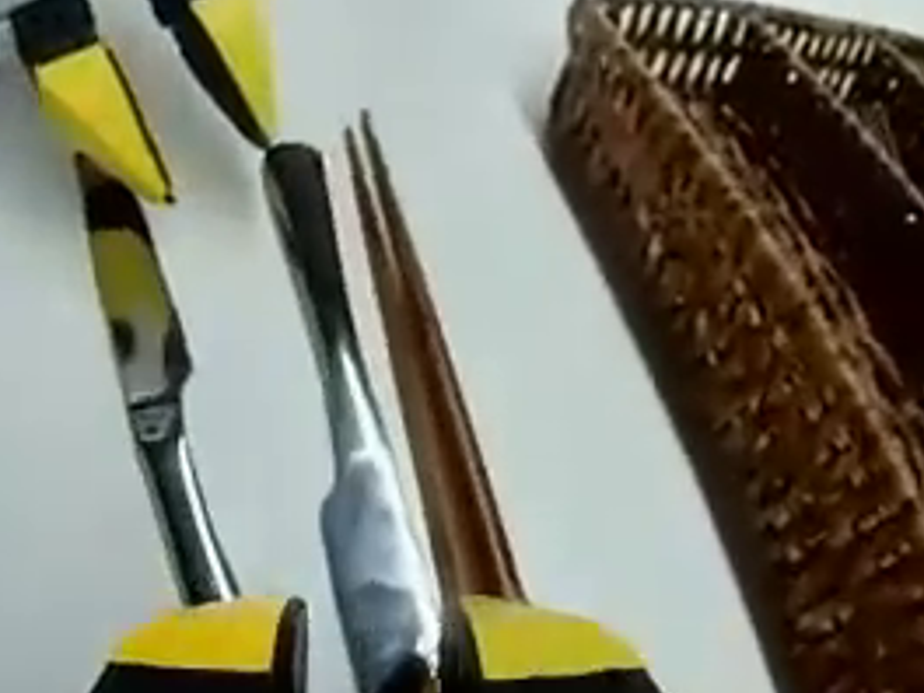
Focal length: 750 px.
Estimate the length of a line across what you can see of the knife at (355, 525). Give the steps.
Actual span ≈ 2.0 cm
Opposite edges: (323, 533), (412, 512)
Span in the image = sqrt((412 - 323)^2 + (533 - 512)^2) = 91 px
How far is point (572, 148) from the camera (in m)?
0.245
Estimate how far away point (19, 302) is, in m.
0.187
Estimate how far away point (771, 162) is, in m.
0.249
